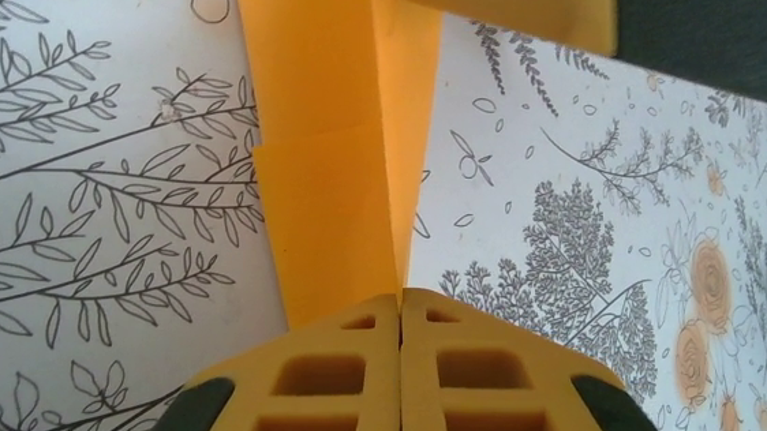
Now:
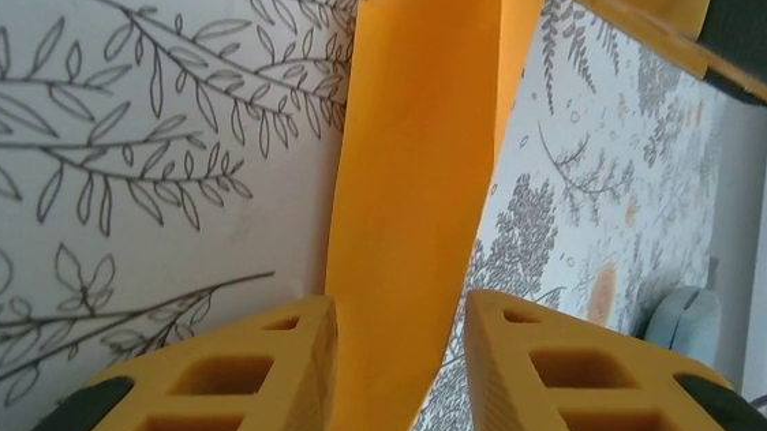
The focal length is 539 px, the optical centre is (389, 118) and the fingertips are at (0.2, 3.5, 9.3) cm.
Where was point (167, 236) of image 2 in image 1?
[163, 333]
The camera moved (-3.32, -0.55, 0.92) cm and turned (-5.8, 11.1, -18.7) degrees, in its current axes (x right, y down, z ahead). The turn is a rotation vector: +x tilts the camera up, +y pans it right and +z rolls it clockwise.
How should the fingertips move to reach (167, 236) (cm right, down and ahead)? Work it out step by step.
Same point in image 1: (163, 333)
Lens distortion: small
Without the rotation = (163, 333) rotated by (5.8, -11.1, 18.7) degrees = (-18, 187)
Disparity in x = -18 − 167 = -185 px
Pixels from centre = -18 − 389 = -407 px
Depth = (focal length × move right − pixels from centre × move ahead) / disparity = (539 × (-3.32) − (-407) × 0.92) / (-185) = (-1789.48 − (-374.44)) / (-185) = -1415.04 / (-185) = 7.6 cm
Right of the camera = (x − centre x) × depth / focal length = (167 − 389) × 7.6 / 539 = -3.1 cm
Down from the camera = (y − centre y) × depth / focal length = (236 − 118) × 7.6 / 539 = 1.7 cm
From the fingertips = (right, down, depth) − fingertips = (-3.1, 1.7, 7.6) − (0.2, 3.5, 9.3) = (-3.3, -1.8, -1.7) cm
If I closed now, would that point be between the fingertips? no
